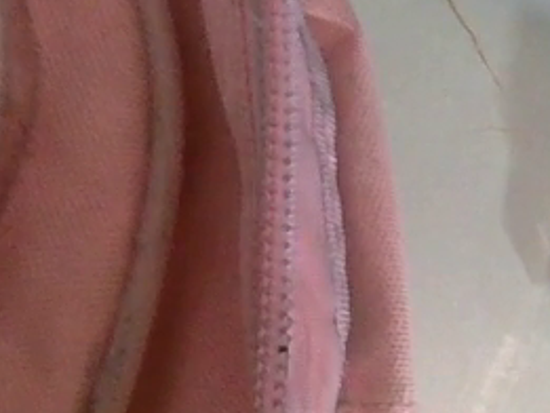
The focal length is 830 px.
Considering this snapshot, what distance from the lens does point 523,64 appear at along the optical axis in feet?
0.653

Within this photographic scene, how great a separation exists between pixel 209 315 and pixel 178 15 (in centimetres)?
4.4

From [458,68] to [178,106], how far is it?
0.318 feet

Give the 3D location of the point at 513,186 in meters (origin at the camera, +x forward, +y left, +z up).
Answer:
(0.194, -0.055, 0.004)

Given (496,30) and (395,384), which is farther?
(496,30)

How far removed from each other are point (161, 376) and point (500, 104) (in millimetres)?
117

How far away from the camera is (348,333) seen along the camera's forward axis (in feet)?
0.380

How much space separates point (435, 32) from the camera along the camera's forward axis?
19.4 cm

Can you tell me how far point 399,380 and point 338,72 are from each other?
0.047 meters

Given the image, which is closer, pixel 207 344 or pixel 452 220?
pixel 207 344

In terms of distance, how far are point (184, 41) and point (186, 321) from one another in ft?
0.133

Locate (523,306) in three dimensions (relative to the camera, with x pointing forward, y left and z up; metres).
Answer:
(0.191, -0.057, -0.023)

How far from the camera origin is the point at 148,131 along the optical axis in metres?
0.114

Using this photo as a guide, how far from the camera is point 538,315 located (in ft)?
0.629

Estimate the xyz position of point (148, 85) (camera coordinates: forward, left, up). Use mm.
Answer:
(115, 17, 17)

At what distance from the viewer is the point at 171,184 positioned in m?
0.114

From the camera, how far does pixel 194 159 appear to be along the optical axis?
0.390 feet

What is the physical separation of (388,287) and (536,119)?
97 millimetres

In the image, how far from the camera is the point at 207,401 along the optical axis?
0.363ft

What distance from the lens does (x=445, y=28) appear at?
0.638ft
